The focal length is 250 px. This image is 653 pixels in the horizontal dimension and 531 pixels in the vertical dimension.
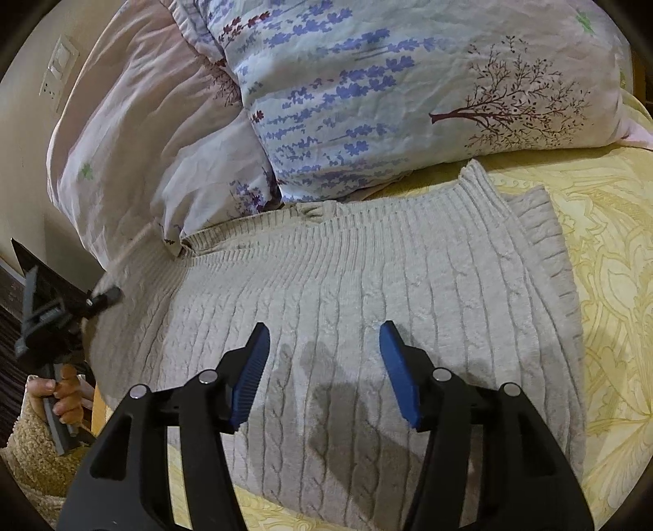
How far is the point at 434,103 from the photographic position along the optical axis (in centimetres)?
12.8

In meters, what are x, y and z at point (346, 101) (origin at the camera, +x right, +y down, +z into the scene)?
(0.015, -0.114, 0.145)

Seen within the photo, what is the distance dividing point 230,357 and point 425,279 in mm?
109

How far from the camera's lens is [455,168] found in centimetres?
18.0

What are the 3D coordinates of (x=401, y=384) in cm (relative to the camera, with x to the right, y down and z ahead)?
(2.8, 4.3, 8.2)

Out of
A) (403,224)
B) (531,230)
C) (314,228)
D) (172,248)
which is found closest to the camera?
(531,230)

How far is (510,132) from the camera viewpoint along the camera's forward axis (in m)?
0.127

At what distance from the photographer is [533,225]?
4.16 inches

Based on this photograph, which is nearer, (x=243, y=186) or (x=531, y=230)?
(x=531, y=230)

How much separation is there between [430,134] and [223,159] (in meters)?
0.192

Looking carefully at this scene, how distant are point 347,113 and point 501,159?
0.136 meters

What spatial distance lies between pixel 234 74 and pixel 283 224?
6.21 inches

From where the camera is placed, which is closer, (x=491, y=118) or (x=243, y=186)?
(x=491, y=118)

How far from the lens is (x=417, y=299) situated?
0.429 ft

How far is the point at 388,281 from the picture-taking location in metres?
0.149

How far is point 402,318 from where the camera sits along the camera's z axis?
12.9cm

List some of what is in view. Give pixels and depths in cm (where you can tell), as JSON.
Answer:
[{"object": "floral quilt", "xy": [367, 94], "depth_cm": 13.6}, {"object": "yellow patterned bedsheet", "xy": [612, 286]}, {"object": "switch plate", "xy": [59, 72]}, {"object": "beige cable-knit sweater", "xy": [347, 294]}]

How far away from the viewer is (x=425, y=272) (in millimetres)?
138
